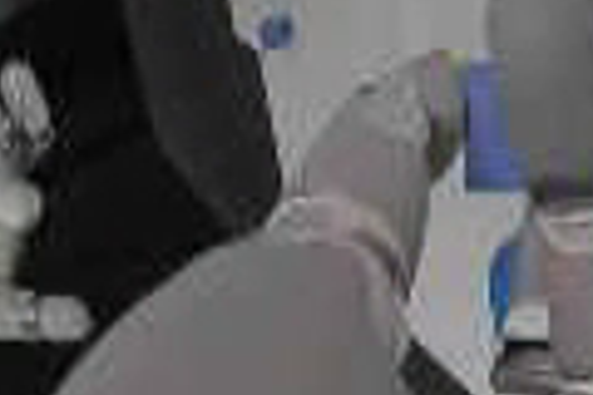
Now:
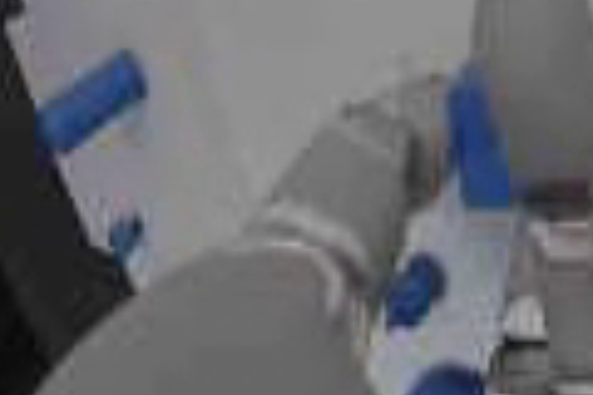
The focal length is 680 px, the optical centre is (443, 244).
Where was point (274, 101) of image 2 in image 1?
out of view
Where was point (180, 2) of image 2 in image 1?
out of view
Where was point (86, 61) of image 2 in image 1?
out of view
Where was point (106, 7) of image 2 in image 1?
out of view
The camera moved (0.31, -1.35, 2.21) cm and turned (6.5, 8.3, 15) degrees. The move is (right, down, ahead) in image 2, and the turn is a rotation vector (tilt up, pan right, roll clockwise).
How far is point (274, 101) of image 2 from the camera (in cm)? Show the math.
Same point in image 1: out of view, so can't triangulate
Depth ≈ 19.8 cm
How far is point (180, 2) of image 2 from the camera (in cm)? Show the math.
Same point in image 1: out of view, so can't triangulate
Depth ≈ 19.6 cm
